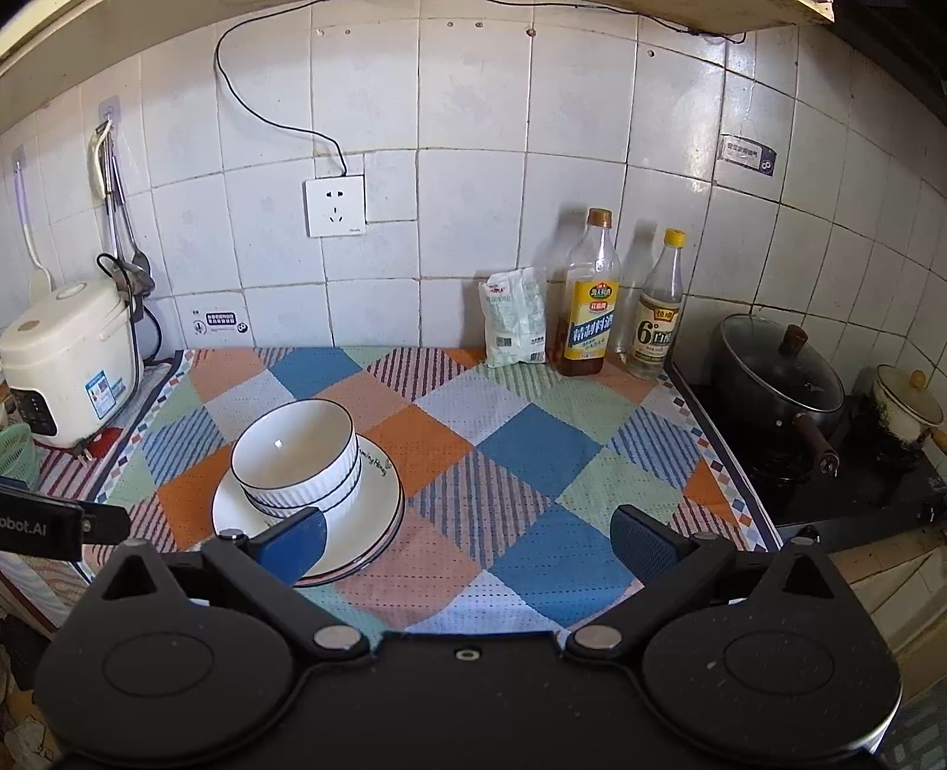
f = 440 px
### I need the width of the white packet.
~9.3 centimetres

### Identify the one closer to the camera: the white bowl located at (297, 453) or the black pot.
the white bowl

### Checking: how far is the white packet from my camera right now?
~64.3 centimetres

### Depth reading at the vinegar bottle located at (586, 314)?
~61.7 centimetres

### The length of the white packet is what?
~13.9 centimetres

